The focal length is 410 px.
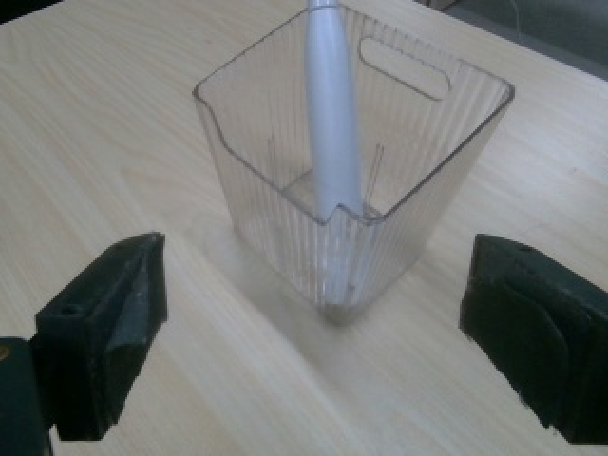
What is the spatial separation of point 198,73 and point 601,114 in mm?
338

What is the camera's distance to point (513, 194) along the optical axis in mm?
294

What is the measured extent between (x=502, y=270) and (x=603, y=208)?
257 mm

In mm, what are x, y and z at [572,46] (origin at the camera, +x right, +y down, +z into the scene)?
(944, -640, 1512)

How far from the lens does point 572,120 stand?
0.340m

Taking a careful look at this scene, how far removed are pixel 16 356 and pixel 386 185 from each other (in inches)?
9.01

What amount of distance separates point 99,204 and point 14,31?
27.9 centimetres

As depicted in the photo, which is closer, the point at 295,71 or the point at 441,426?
the point at 441,426

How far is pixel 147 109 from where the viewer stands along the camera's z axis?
339 millimetres

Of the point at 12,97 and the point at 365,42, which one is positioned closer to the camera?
the point at 365,42

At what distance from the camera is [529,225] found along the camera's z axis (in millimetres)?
279

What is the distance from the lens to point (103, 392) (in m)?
0.066

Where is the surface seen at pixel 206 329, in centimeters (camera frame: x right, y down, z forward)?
(-5.6, 5.8, 23.1)

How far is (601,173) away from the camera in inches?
12.07

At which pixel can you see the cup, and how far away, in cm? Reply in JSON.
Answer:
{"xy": [265, 196], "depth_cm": 19.3}

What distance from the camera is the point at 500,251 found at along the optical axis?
8.9 centimetres

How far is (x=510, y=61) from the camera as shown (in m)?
0.387

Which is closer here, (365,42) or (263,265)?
(365,42)
